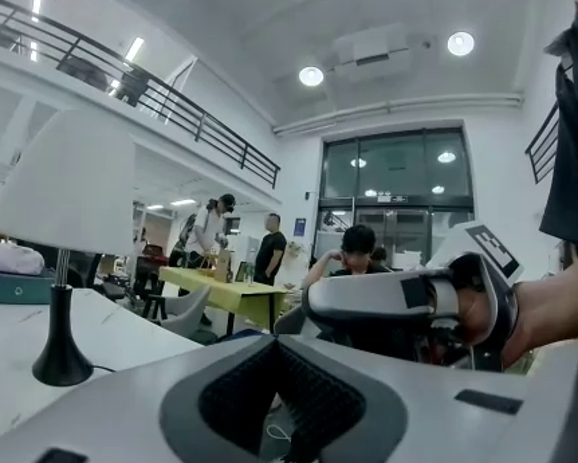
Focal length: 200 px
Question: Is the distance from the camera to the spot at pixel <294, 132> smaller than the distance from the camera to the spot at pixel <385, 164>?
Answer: Nope

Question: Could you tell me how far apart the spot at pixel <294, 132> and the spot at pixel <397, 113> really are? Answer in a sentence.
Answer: The spot at pixel <294, 132> and the spot at pixel <397, 113> sit about 2.57 m from each other.

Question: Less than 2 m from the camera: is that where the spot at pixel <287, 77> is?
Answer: Nope

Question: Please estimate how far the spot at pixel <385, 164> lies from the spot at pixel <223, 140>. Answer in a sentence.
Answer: distance from the spot at pixel <385, 164> to the spot at pixel <223, 140> is roughly 3.59 m

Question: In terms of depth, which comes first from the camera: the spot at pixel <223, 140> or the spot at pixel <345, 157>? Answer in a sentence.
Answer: Depth-wise, of the spot at pixel <223, 140> and the spot at pixel <345, 157>, the nearer is the spot at pixel <223, 140>.

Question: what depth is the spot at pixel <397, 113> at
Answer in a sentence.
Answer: The distance from the camera to the spot at pixel <397, 113> is 3.96 m.

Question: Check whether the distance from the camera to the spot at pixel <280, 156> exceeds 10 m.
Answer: Nope

